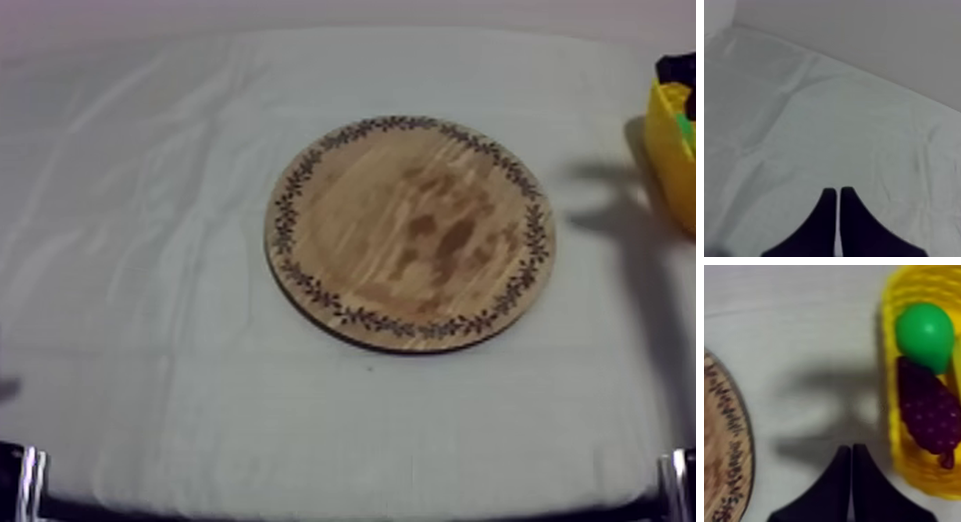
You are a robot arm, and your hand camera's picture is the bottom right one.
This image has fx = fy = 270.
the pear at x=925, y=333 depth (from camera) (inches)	10.1
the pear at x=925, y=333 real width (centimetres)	6.7
